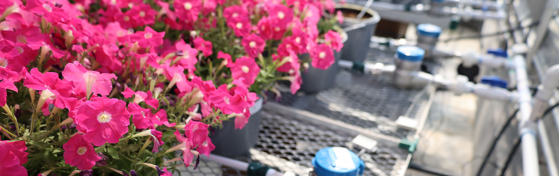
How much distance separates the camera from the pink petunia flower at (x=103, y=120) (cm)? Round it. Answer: approximately 57 cm
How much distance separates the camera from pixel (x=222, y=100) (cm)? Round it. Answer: approximately 70 cm
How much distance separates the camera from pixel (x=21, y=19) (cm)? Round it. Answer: approximately 71 cm
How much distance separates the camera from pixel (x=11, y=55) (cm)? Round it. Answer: approximately 65 cm
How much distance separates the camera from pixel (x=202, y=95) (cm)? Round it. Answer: approximately 71 cm
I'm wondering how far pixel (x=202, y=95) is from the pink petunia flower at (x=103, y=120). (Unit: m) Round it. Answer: approximately 0.18 m
